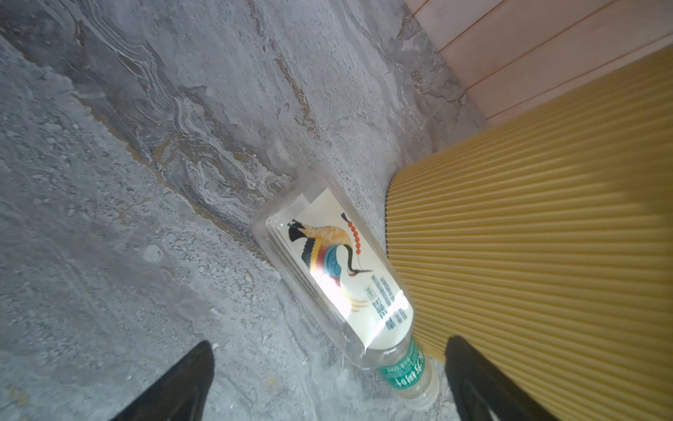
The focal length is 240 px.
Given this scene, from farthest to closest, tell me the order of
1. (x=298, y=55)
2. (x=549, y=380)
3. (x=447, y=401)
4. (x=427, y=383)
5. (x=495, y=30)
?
(x=495, y=30) → (x=447, y=401) → (x=298, y=55) → (x=427, y=383) → (x=549, y=380)

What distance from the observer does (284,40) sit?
0.688 feet

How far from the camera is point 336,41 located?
0.790 feet

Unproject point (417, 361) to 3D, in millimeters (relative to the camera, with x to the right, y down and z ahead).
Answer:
(70, 107, 188)

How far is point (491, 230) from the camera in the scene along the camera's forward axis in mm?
155

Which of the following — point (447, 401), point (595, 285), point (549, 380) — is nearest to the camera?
point (595, 285)

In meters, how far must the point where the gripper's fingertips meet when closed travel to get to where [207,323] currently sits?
0.107

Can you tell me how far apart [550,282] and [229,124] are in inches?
8.90

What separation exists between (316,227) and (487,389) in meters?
0.096

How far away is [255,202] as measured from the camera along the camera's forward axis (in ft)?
0.605

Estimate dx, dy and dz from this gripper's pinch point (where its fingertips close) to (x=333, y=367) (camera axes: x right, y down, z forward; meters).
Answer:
(0.005, 0.072, 0.112)

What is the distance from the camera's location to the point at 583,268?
0.116 m

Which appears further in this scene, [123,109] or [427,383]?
[427,383]

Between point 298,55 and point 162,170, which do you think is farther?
point 298,55

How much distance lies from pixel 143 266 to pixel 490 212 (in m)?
0.225

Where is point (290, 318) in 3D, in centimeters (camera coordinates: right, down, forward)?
(-3.2, 7.6, 19.0)

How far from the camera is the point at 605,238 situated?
11.0 cm

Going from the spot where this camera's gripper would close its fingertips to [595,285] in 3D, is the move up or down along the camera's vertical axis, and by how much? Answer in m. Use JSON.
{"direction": "up", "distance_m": 0.020}

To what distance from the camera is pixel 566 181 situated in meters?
0.123

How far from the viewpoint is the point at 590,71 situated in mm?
318

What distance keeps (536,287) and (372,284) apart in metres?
0.093

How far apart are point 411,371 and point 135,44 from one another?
0.292m

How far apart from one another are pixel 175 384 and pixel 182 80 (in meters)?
0.177

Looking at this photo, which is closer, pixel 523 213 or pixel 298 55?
pixel 523 213

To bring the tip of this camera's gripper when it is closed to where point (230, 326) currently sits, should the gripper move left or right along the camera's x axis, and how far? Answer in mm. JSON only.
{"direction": "left", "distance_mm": 70}

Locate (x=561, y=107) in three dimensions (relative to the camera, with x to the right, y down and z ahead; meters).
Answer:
(0.137, -0.061, 0.139)

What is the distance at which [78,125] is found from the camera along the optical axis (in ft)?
0.449
